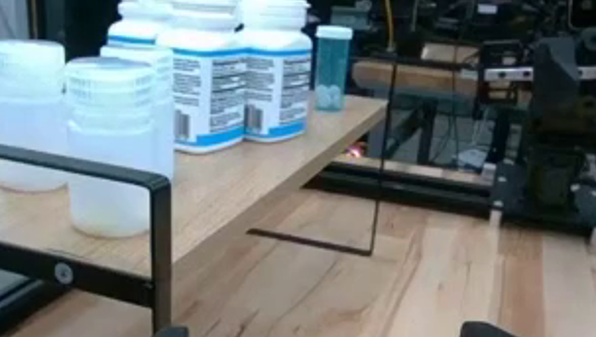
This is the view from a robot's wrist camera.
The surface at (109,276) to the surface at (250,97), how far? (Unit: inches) Around 7.7 inches, point to point.
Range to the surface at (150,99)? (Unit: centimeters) Somewhere near 24.5 centimeters.
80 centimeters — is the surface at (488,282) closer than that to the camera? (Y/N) Y.
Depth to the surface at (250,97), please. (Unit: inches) Roughly 15.1 inches.
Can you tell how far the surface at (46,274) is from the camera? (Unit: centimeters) Maybe 21.4 centimeters.
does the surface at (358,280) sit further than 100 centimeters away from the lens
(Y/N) N.
